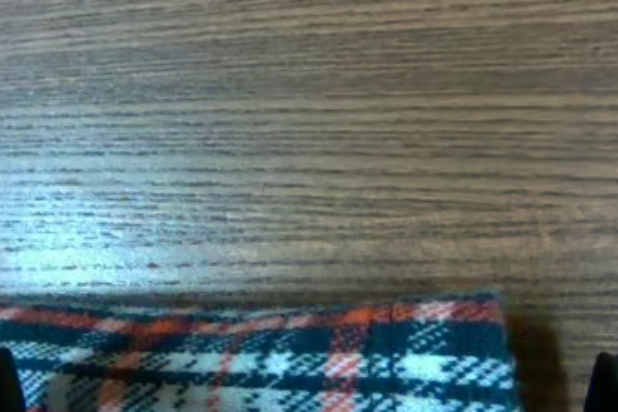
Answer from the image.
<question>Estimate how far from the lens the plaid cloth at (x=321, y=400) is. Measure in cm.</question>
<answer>approx. 8.9cm</answer>
